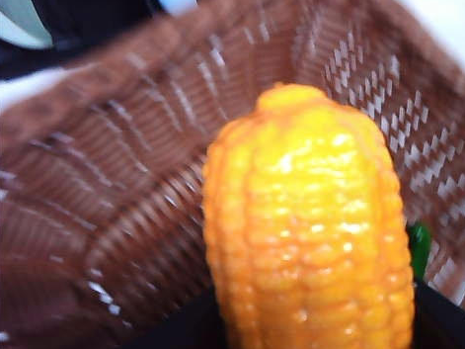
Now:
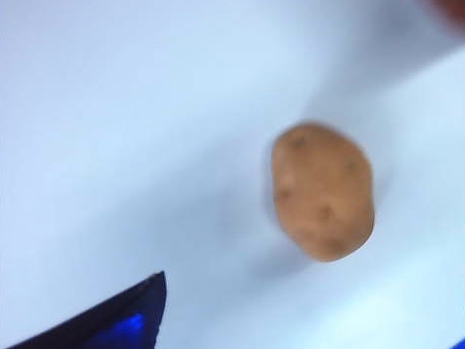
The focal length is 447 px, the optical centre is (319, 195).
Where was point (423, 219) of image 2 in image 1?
out of view
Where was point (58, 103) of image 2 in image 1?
out of view
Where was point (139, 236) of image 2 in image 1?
out of view
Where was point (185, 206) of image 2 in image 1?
out of view
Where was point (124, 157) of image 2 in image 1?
out of view
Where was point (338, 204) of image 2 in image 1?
out of view
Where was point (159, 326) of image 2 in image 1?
on the gripper
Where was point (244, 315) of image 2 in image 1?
out of view
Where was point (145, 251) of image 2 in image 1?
out of view
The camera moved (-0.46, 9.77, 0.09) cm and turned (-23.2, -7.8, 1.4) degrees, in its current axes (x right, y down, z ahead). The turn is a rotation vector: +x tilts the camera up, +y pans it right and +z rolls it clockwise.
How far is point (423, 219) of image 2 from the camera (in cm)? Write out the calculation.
In image 1: out of view, so can't triangulate
Estimated depth ≈ 32.0 cm
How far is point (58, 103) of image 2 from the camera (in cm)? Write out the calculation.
In image 1: out of view, so can't triangulate
Estimated depth ≈ 33.2 cm
